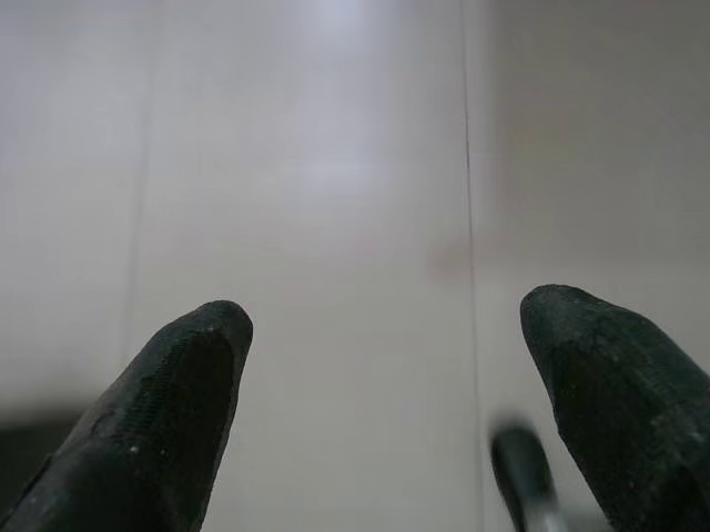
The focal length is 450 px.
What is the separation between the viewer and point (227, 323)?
8.9cm

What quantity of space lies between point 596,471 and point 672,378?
0.021 m

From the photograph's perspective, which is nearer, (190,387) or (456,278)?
(190,387)

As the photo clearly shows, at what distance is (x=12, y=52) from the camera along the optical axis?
953mm

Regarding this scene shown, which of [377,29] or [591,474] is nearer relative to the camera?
[591,474]

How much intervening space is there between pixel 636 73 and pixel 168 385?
106.2 centimetres

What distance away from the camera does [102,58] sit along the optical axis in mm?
905

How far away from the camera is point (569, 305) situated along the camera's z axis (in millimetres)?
85

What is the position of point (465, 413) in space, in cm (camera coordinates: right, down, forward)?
(14.9, 20.8, 62.7)

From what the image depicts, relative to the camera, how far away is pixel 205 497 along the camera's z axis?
7.2 cm

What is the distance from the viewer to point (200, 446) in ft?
0.230

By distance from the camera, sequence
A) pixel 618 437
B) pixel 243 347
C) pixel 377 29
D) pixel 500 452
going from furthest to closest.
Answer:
pixel 377 29 → pixel 500 452 → pixel 243 347 → pixel 618 437

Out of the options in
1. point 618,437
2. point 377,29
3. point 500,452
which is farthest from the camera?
point 377,29

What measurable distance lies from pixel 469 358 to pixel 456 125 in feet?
1.272

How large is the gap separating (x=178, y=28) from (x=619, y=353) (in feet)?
3.383

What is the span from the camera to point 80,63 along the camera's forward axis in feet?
2.996

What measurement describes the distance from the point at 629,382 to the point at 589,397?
1.2 centimetres

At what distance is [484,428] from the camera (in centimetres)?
61.7

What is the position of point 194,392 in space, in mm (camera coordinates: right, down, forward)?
(-26, 20, 71)

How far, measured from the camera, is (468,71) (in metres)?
0.800

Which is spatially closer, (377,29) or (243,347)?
(243,347)

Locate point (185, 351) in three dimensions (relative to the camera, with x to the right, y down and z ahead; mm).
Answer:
(-28, 14, 73)

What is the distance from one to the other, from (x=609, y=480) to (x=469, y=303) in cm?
60.5
